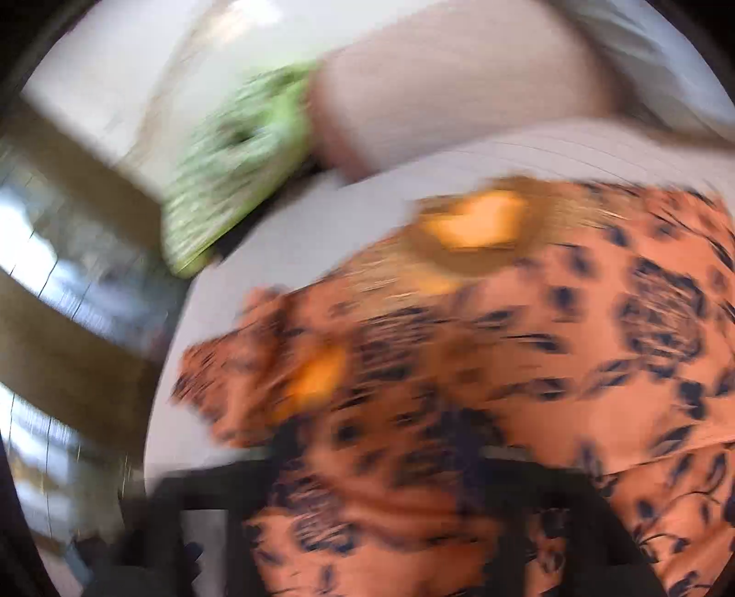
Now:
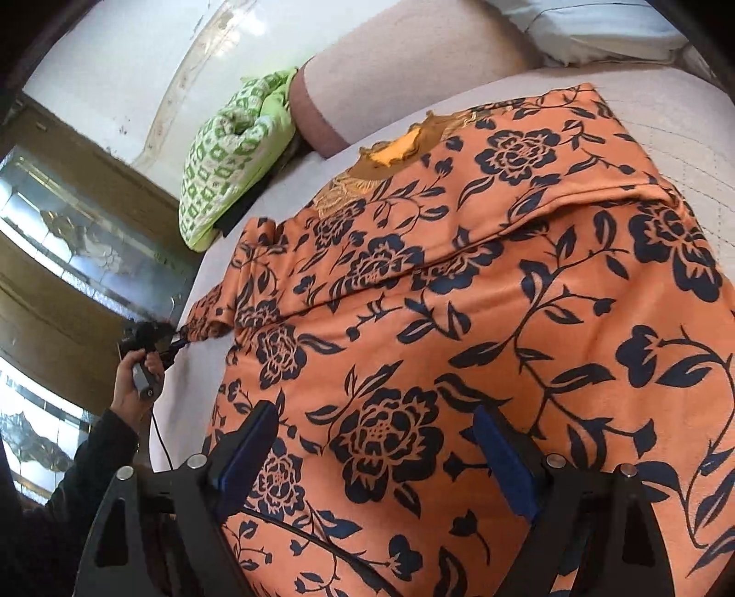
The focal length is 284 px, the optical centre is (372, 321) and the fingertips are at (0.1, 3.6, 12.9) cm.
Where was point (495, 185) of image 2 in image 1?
[638, 380]
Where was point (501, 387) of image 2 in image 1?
out of view
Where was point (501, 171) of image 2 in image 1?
[643, 350]
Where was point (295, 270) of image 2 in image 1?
[326, 401]
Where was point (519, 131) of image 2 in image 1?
[660, 267]
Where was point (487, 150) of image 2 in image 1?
[624, 297]
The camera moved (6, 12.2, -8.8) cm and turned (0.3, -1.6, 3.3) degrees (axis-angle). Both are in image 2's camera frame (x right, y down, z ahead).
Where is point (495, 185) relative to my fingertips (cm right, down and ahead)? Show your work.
Match in image 1: (638, 380)
Lens distortion: too large to triangulate
Depth: about 17.6 cm
Right of the camera: about 9.0 cm
Down from the camera: about -10.0 cm
From the fingertips = (right, down, depth) - fingertips = (9.0, -10.0, 17.6) - (0.1, 3.6, 12.9) = (8.9, -13.6, 4.7) cm
Would the fingertips close on that exact spot? no
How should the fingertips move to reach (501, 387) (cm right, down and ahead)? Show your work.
Match in image 1: out of view, so can't triangulate
Depth: about 12.5 cm
Right of the camera: about 6.3 cm
Down from the camera: about 3.2 cm
From the fingertips = (right, down, depth) - fingertips = (6.3, 3.2, 12.5) - (0.1, 3.6, 12.9) = (6.2, -0.4, -0.4) cm
Would the fingertips close on that exact spot? no
